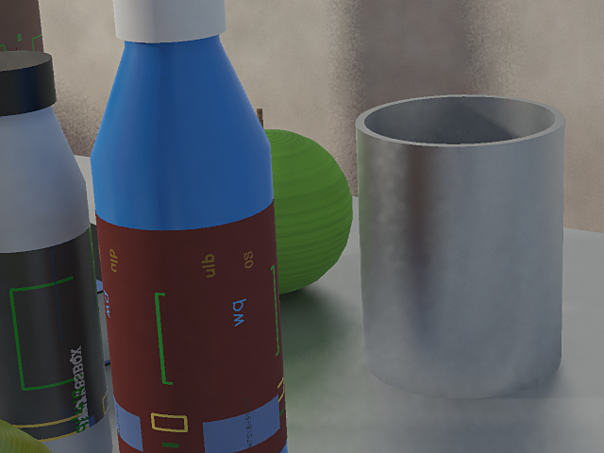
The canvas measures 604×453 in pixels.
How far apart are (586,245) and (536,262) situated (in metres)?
0.153

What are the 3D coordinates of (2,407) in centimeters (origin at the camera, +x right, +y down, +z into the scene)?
(-9.1, 5.5, 40.9)

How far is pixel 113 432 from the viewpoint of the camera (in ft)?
1.471

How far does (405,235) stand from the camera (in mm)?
448

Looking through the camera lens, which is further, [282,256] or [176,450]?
[282,256]

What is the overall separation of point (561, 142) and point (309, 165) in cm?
11.6

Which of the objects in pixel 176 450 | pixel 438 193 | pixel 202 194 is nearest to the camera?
pixel 202 194

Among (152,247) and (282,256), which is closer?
(152,247)

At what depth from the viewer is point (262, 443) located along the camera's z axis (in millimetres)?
389

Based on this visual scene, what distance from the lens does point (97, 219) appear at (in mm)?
376

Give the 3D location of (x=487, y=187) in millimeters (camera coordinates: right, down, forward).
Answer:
(60, -13, 436)

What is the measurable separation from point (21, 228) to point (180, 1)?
0.086 m

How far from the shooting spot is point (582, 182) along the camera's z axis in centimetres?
77.3

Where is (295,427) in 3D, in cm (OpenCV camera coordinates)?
(-0.2, 6.6, 44.6)

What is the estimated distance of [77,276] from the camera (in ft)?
1.329

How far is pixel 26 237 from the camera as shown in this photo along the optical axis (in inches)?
15.41

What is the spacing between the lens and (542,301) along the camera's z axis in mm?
459

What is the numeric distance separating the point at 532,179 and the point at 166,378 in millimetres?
143

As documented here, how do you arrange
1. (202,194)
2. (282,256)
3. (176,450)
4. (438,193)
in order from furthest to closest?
(282,256)
(438,193)
(176,450)
(202,194)

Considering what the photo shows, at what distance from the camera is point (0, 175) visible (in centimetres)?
38.7

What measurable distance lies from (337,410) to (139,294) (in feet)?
0.370

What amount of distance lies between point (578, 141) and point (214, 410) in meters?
0.441
